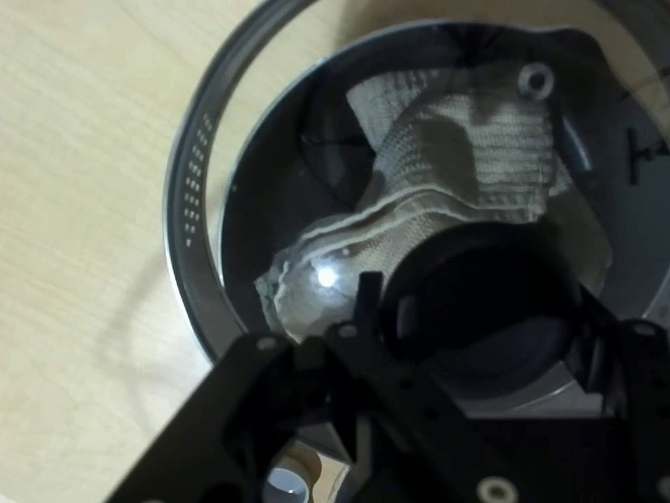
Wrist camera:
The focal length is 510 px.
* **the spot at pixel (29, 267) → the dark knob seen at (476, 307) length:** 32.4 centimeters.
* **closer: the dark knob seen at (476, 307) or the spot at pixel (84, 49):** The dark knob seen at (476, 307).
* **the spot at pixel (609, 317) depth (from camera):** 13.0 centimeters.
